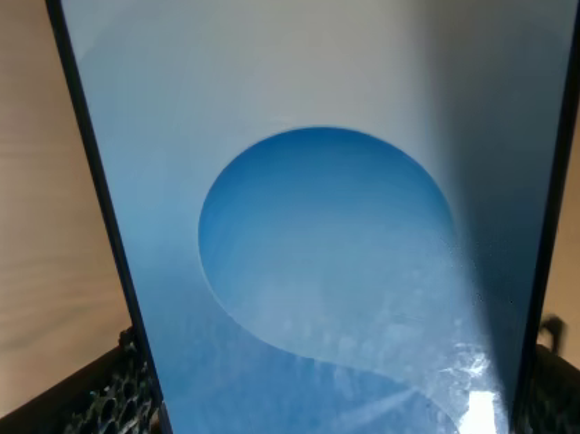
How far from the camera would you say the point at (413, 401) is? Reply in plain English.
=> I'd say 86 millimeters.
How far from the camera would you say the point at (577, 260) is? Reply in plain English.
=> I'd say 782 millimeters.
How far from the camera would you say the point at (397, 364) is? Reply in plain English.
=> I'd say 84 millimeters.
